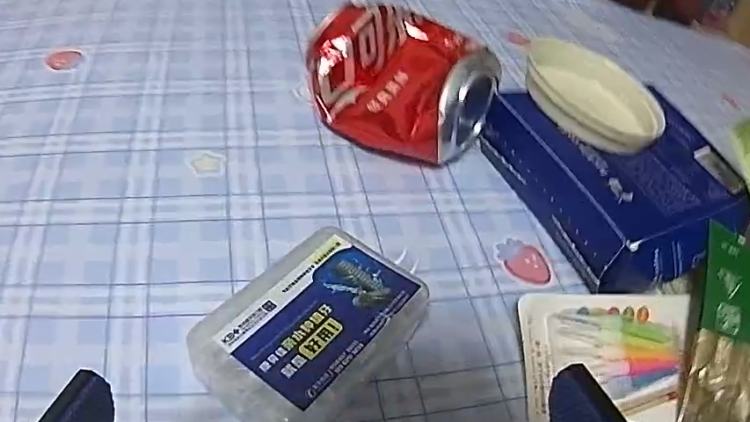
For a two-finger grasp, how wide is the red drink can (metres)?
Roughly 0.104 m.
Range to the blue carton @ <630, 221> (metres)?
Roughly 0.220 m.
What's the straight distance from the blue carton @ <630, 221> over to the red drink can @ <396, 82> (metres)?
Roughly 0.139 m.
